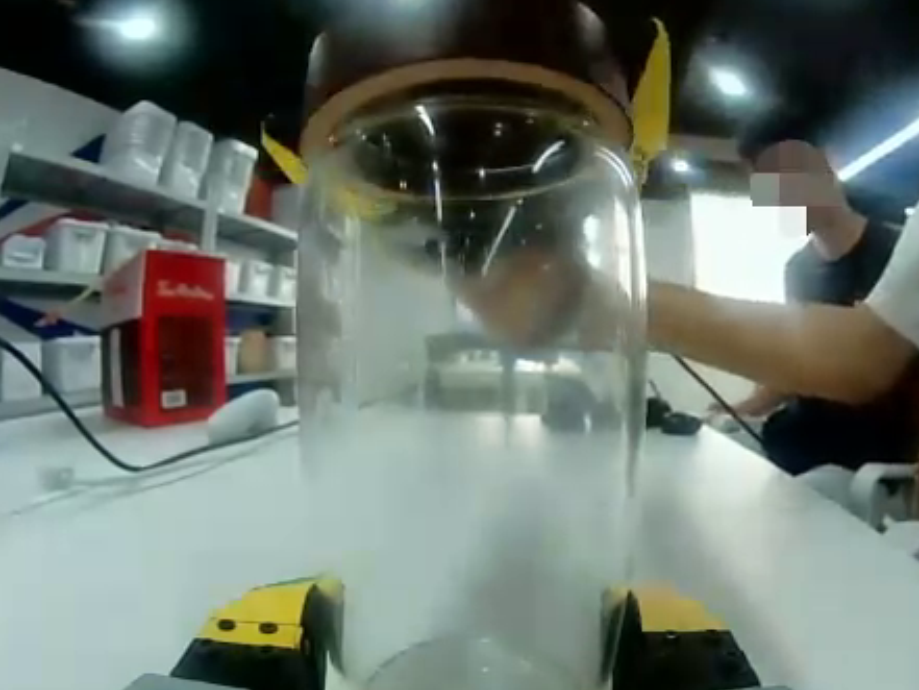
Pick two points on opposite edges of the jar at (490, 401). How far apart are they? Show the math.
True span ≈ 6.4 cm
Edges: (301, 401), (642, 401)
Apparent span = 642 - 301 = 341 px
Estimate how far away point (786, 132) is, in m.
2.425
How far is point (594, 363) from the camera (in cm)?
7.2
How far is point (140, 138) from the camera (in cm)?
130.3
